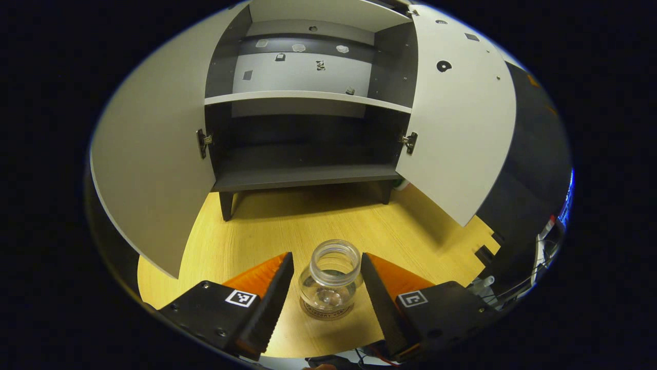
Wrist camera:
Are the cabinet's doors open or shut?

Both of the cabinet's doors are open.

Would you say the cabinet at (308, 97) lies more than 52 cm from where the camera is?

no

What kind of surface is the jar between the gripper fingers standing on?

A light wooden surface

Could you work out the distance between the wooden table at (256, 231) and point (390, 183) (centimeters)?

about 36.5 cm

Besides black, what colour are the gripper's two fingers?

Orange

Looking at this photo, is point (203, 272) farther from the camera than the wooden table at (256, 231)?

no

